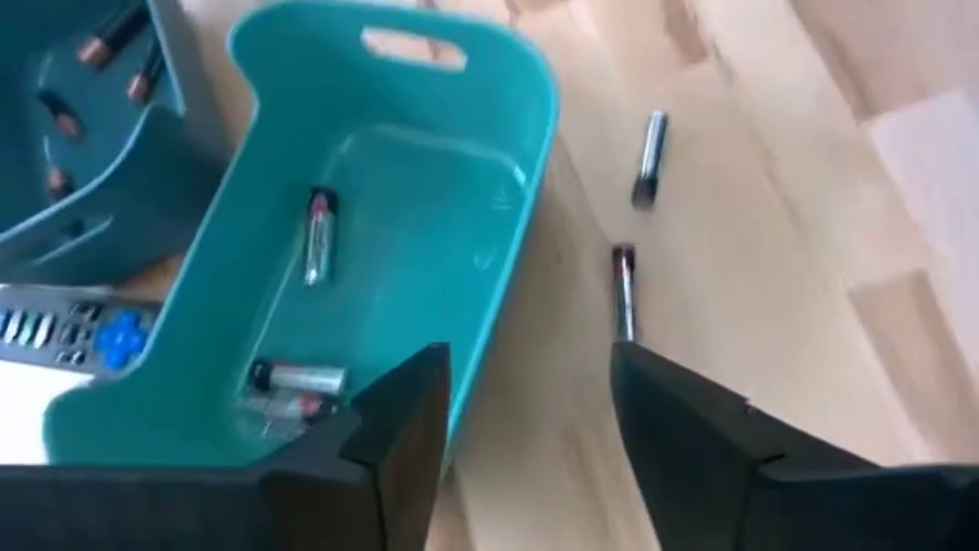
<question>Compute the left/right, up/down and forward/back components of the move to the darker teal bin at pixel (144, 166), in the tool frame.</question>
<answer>6.1 inches left, 1.2 inches up, 4.4 inches forward.</answer>
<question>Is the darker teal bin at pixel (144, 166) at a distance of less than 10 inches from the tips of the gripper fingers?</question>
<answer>Yes.</answer>
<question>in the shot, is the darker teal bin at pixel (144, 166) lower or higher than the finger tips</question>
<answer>Higher.</answer>
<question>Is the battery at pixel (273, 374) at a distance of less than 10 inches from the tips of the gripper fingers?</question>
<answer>Yes.</answer>
